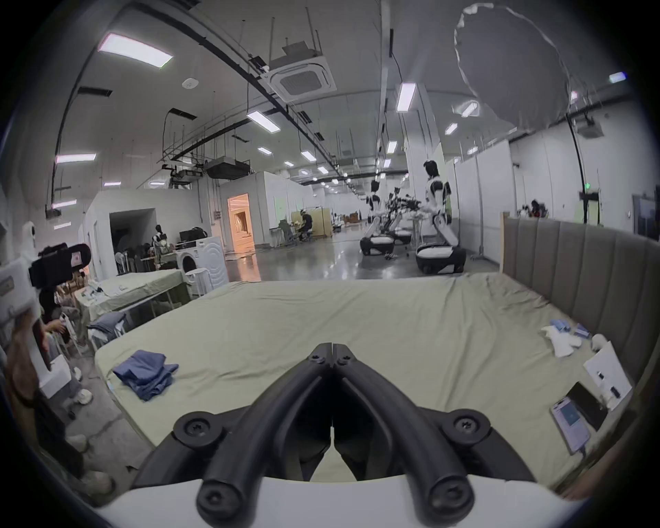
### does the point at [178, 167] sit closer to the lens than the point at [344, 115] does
Yes

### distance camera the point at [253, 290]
About 1.18 m from the camera.

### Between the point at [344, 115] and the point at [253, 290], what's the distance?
roughly 8.17 m

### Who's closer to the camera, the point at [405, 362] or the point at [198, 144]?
It's the point at [405, 362].

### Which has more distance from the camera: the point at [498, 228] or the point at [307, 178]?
The point at [307, 178] is further.

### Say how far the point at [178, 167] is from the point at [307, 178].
I'd say 5.50 m.

